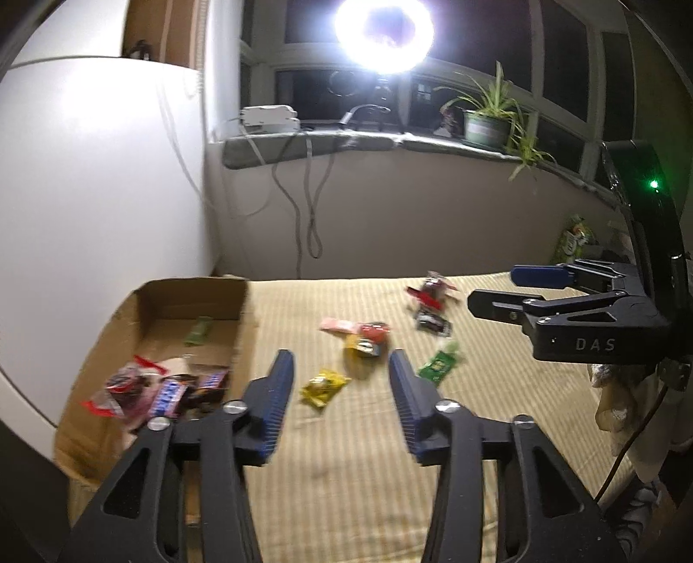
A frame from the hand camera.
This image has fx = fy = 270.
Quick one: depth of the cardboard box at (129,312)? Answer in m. 0.253 m.
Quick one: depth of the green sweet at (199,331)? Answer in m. 0.286 m.
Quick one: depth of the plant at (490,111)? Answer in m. 0.542 m.
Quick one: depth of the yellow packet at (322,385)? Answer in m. 0.243 m.
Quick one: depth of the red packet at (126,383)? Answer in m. 0.154 m.
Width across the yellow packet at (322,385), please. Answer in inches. 1.1 in.
